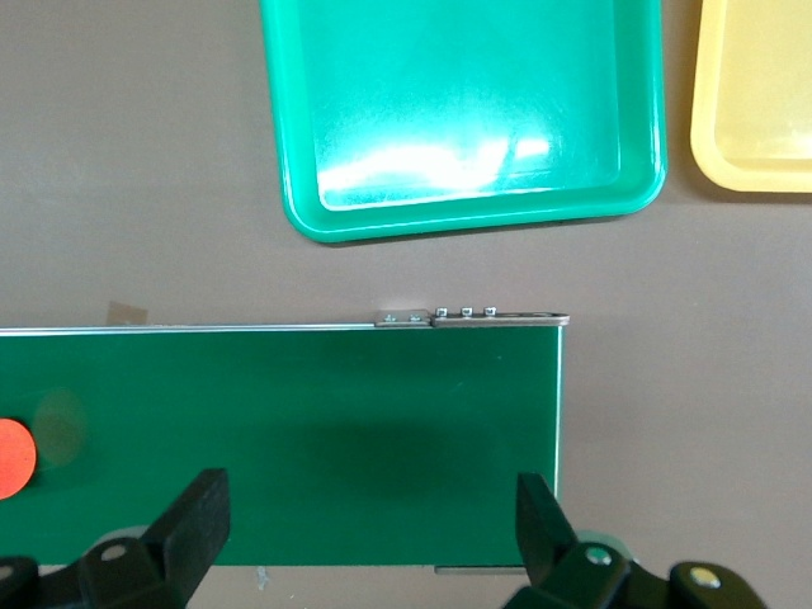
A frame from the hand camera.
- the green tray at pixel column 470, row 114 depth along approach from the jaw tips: 19.5 cm.
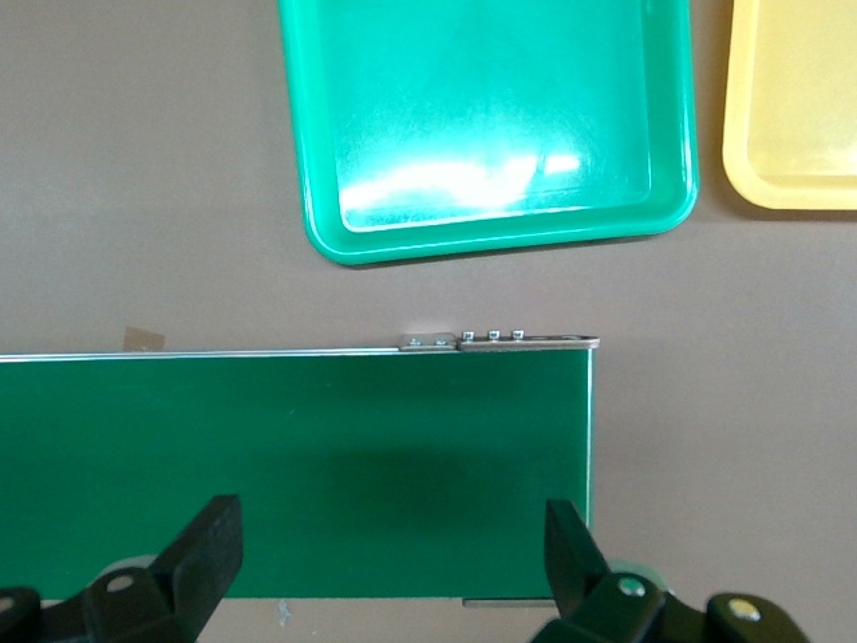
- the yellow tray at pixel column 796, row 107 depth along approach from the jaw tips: 19.3 cm.
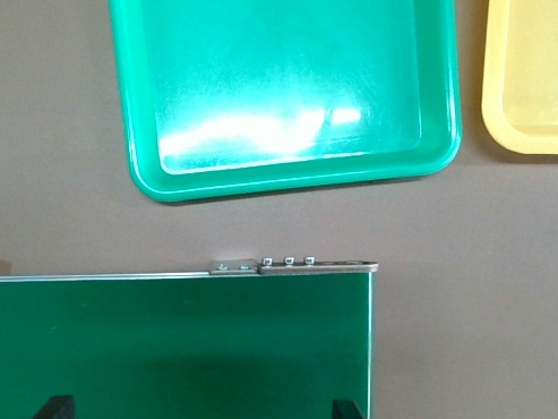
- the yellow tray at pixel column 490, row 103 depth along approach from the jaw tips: 17.2 cm.
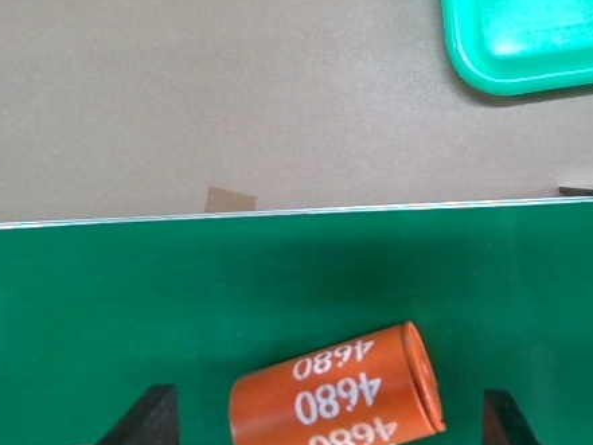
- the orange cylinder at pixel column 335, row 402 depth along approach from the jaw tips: 3.8 cm.
